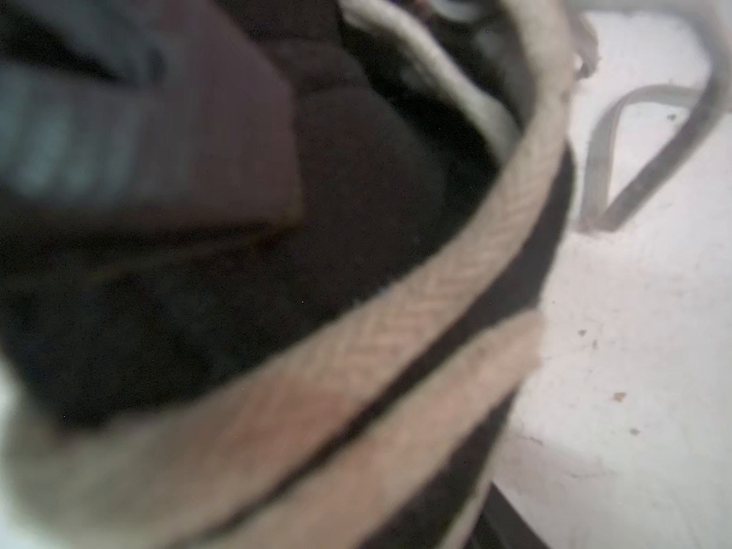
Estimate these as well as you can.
[request] Give me the range from the camera to pixel (625, 52). Measure in mm. Tell me briefly.
[reply] Maybe 177 millimeters.
[request] Pixel (570, 452): more than 160 millimeters from the lens or not?
[reply] no
[request] Estimate the camera's range to pixel (626, 224). Measure in mm. Tell me briefly.
[reply] Depth: 134 millimeters.
[request] For this image, determine the depth of pixel (629, 486). Measure in mm. Tell me briefly.
[reply] 99 millimeters.
[request] Between pixel (629, 486) and pixel (663, 266), what's the distance in mm? Tell me briefly.
[reply] 74 millimeters
[request] what is distance of pixel (663, 266) to the camera
Measure in mm. Answer in a sentence.
[reply] It's roughly 127 millimeters from the lens.
[request] dist pixel (587, 93) to pixel (605, 299) in mm? Tell me briefly.
[reply] 104 millimeters or so.
[request] Need the farther of pixel (587, 93) and pixel (605, 299) from the camera. Answer in a sentence.
[reply] Pixel (587, 93) lies farther out.
